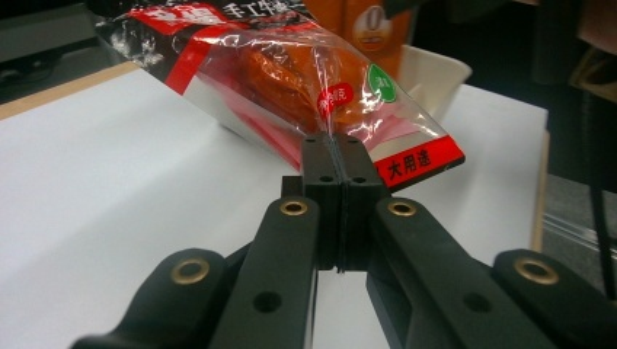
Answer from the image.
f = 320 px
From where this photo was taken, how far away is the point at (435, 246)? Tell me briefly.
The z-distance from the camera to the point at (435, 246) is 6.4 centimeters.
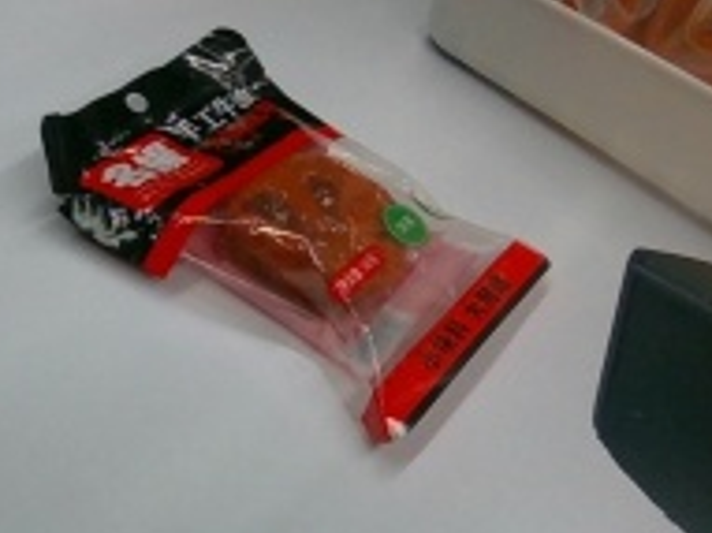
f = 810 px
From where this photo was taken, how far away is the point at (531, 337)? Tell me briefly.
The z-distance from the camera to the point at (531, 337) is 28.2 centimeters.
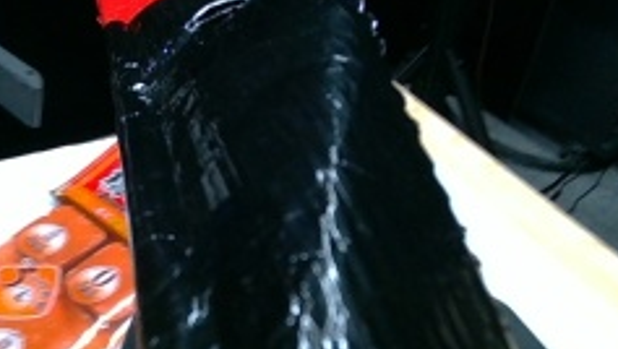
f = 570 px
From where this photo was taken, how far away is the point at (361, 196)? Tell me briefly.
The z-distance from the camera to the point at (361, 196) is 6.9 centimeters.
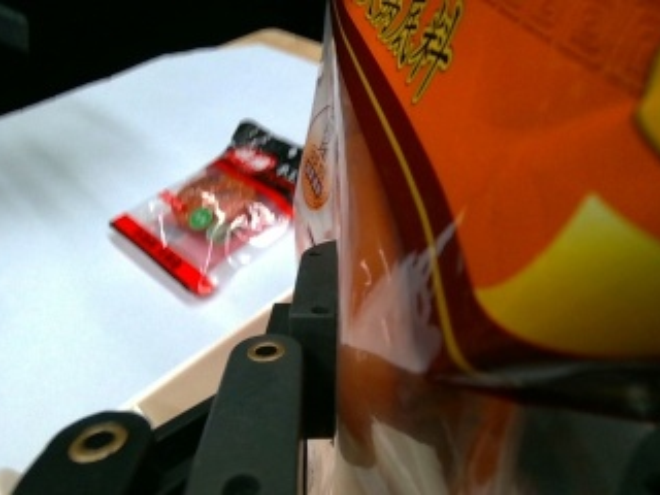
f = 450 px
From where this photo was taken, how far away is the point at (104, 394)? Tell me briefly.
The z-distance from the camera to the point at (104, 394) is 25.0 centimeters.
